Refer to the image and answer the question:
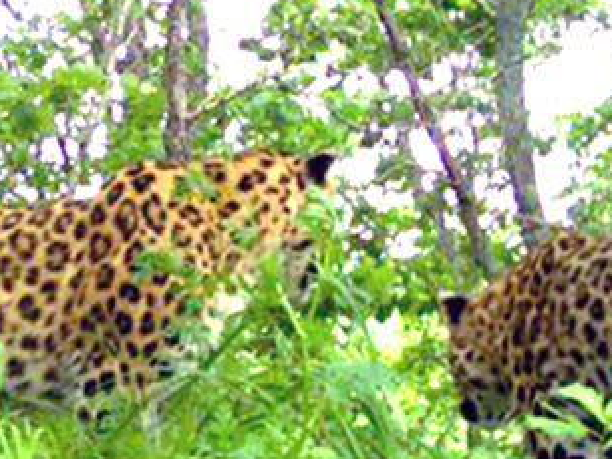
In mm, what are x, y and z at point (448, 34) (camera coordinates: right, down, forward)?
(1532, -2110, 19307)

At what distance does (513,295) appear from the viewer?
766 centimetres

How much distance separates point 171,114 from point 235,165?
2.85 m

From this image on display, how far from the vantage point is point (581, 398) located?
3.84 m

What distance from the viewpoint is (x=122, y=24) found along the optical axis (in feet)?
42.1

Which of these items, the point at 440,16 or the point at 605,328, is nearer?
the point at 605,328

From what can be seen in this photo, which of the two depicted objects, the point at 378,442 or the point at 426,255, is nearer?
the point at 378,442

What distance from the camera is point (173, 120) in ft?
33.6

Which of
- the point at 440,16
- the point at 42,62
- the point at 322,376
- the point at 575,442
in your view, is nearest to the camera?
the point at 322,376

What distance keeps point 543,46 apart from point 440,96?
5317 mm

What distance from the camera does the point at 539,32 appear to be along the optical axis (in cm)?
2200

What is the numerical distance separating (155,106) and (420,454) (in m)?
4.73

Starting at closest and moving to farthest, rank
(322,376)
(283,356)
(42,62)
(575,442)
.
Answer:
(322,376) < (283,356) < (575,442) < (42,62)

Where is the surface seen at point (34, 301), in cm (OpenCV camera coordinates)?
(-111, 29, 714)

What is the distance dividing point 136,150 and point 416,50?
8702 millimetres

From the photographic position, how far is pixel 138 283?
6967mm

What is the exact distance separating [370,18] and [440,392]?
9649 millimetres

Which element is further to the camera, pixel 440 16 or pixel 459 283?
pixel 440 16

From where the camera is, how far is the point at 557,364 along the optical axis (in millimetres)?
7203

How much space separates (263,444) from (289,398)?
19cm

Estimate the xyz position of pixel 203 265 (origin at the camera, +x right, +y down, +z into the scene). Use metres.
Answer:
(-0.41, 0.14, 7.02)

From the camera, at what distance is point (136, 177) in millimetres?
7349

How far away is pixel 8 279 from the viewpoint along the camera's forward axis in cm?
718
